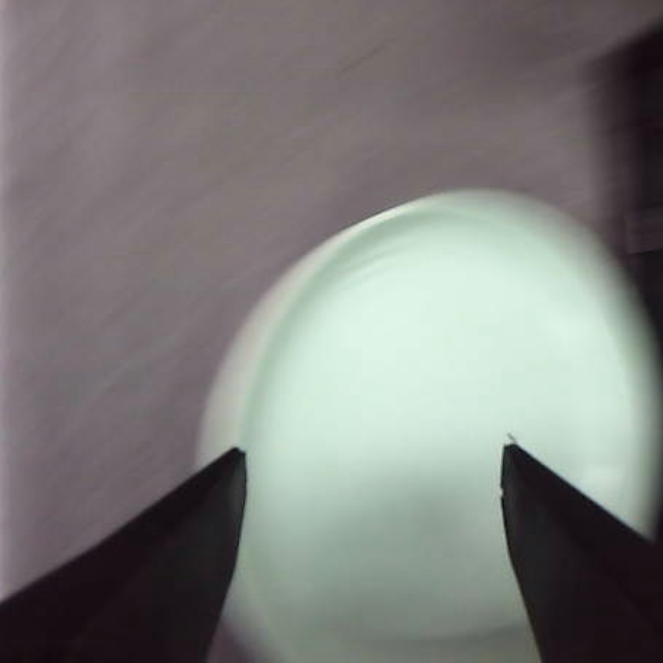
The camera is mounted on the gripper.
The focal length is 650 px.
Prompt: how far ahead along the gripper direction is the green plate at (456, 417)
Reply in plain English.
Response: Looking down the gripper's axis, the fingertips are behind the green plate at (456, 417) by 0.147 m.

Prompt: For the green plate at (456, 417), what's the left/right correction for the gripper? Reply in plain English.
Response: The off-center distance of the green plate at (456, 417) from the gripper centerline is 0.036 m right.

